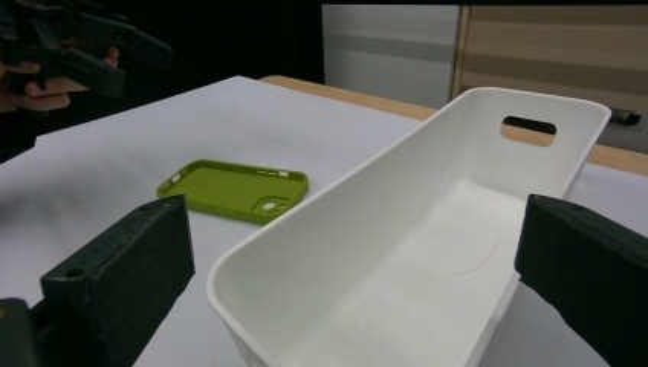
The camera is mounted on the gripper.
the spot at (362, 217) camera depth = 21.1cm.
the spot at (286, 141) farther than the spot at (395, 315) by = 23.0cm.
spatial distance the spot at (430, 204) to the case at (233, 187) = 20.0cm.
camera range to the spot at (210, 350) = 20.2cm.
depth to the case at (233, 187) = 35.4cm.
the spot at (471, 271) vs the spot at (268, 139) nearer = The spot at (471, 271).
